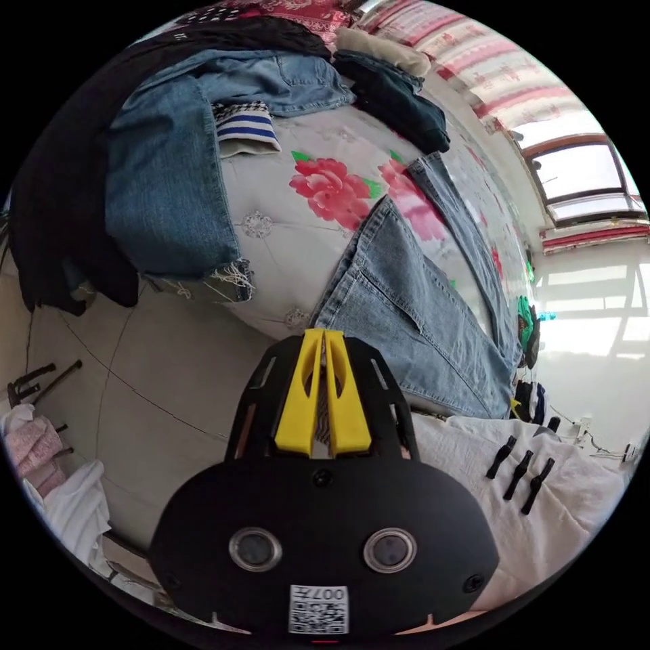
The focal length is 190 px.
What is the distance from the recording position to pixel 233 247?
16.0 cm

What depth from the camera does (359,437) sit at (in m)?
0.062

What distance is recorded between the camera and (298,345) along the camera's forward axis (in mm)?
104

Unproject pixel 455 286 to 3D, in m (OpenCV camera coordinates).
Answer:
(0.270, -0.092, 0.340)

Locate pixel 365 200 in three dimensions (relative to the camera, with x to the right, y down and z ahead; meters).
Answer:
(0.059, -0.196, 0.246)

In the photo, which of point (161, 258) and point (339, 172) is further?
point (339, 172)

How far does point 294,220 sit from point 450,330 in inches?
12.82

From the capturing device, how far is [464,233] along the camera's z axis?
389 millimetres

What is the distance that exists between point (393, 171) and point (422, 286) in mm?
240

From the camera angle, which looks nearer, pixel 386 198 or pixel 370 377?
pixel 370 377

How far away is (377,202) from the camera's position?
0.252m

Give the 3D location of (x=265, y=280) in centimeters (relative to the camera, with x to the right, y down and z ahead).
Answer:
(-6.3, -5.0, 18.6)

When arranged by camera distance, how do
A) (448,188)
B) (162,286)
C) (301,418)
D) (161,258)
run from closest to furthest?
(301,418), (161,258), (162,286), (448,188)

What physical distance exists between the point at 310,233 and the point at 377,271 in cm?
9.9

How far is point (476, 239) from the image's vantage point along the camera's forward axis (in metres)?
0.441

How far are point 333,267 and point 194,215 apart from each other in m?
0.161

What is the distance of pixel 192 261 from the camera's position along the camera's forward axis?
0.502ft

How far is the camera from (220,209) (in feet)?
0.495

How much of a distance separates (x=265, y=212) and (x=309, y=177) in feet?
0.300

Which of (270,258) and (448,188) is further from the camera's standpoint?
(448,188)

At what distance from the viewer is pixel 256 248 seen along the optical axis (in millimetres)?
178

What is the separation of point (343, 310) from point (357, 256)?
2.88 inches

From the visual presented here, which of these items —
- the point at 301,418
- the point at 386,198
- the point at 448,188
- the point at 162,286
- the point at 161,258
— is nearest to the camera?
the point at 301,418
